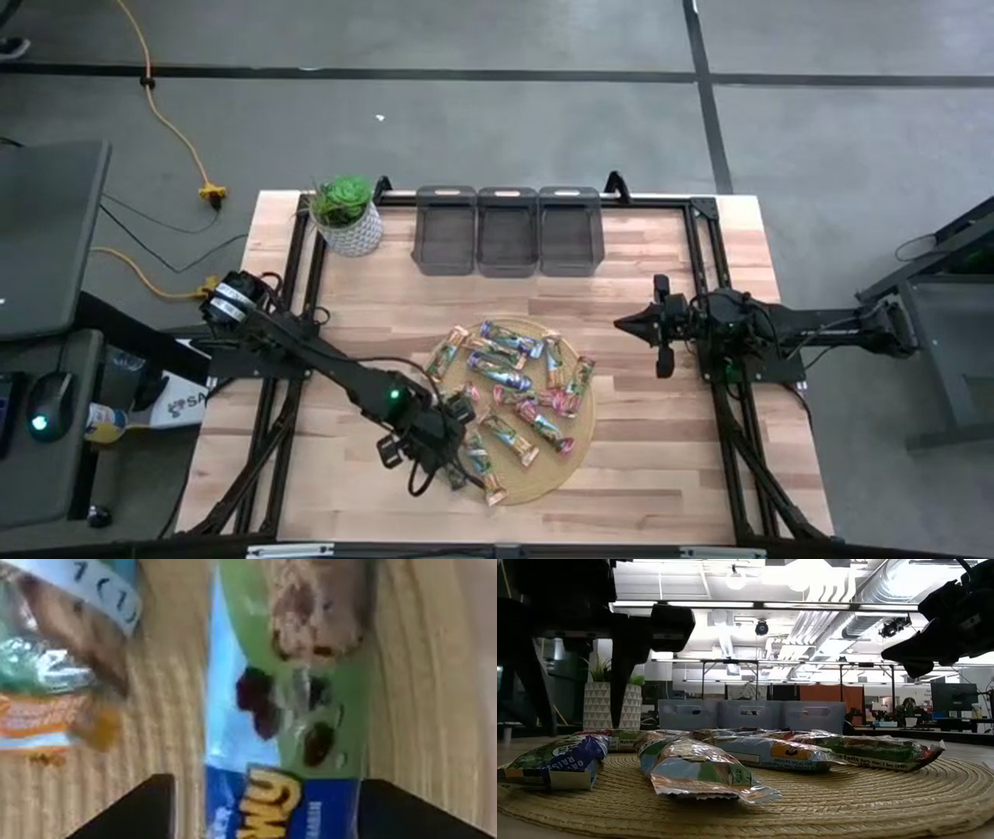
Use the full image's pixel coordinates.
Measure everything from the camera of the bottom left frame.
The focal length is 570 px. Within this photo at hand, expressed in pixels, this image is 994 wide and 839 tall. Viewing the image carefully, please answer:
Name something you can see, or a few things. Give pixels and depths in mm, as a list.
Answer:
- blue-green Chewy bar [286, 739]: 119 mm

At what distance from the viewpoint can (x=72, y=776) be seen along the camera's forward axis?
0.142 meters

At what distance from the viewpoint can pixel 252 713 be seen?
11.9 cm

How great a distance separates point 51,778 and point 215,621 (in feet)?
0.196

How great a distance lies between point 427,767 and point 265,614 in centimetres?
5.2

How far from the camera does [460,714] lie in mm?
131

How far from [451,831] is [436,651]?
58 millimetres

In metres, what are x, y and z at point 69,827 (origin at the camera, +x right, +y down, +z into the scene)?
(-0.046, 0.033, 0.143)

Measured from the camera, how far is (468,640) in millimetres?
130

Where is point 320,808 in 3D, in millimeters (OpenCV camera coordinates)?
(15, 23, 121)

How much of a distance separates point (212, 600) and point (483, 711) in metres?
0.066

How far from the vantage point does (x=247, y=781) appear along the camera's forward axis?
11.9 cm

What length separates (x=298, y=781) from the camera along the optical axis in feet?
0.393

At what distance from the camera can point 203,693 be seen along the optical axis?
137 mm

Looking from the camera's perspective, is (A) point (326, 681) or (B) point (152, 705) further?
(B) point (152, 705)

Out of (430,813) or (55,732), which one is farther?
(55,732)

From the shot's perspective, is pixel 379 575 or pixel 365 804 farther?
pixel 379 575

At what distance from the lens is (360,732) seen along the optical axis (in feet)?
0.399
